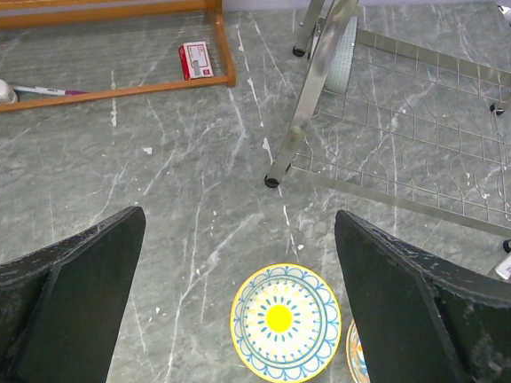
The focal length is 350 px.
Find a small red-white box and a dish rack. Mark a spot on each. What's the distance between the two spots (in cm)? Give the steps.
Small red-white box: at (193, 54), depth ≈ 56.0 cm
Dish rack: at (412, 141), depth ≈ 58.4 cm
Gap in the image plane ≈ 39.2 cm
Depth gap = 58.4 − 56.0 = 2.4 cm
Distance = √(gap in the image plane² + depth gap²) = √(39.2² + 2.4²) = 39.3 cm
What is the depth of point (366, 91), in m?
0.61
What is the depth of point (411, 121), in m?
0.60
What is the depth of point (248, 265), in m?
0.47
